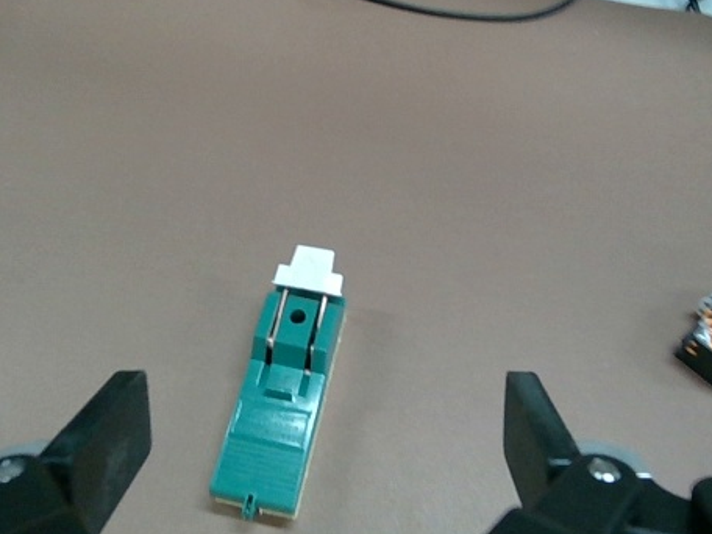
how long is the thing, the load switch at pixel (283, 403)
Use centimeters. ~14.1 cm
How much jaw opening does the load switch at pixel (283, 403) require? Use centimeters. ~4.3 cm
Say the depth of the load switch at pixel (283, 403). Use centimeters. ~31.6 cm
